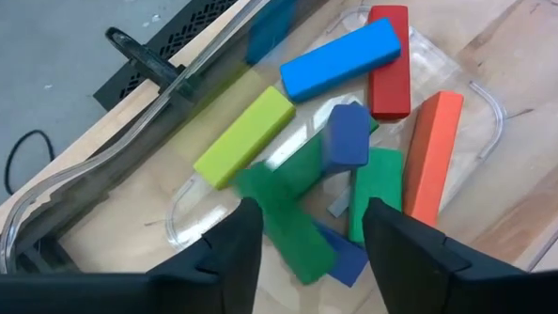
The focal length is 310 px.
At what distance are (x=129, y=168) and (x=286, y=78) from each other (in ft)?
0.42

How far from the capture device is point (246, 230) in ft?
0.26

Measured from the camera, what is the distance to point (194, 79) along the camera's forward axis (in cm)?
20.5

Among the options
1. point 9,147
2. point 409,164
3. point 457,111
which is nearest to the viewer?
point 457,111

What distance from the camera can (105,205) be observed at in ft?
0.72

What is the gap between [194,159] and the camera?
8.63 inches

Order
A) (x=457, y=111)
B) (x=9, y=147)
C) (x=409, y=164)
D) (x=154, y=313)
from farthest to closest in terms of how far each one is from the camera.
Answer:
(x=9, y=147) > (x=409, y=164) > (x=457, y=111) > (x=154, y=313)

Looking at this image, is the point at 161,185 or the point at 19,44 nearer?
the point at 161,185

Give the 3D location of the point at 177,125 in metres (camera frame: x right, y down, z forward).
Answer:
(-0.073, -0.022, 0.218)

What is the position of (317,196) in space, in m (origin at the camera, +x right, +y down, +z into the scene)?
(0.027, 0.028, 0.211)

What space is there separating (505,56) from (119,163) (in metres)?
0.28

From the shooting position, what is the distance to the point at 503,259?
19.9cm

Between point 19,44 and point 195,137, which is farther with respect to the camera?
point 19,44

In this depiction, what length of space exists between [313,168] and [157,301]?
0.16 m

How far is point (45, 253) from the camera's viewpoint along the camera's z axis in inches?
8.07

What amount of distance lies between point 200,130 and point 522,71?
234mm

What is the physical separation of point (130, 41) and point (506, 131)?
25.8 centimetres

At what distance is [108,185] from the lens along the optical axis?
21.5 centimetres

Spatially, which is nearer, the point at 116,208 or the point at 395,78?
the point at 395,78

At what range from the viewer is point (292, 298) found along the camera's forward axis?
0.20 metres

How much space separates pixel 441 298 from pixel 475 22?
9.05 inches

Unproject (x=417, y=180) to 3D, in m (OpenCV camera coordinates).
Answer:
(0.083, 0.014, 0.181)

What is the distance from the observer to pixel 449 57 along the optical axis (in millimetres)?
216
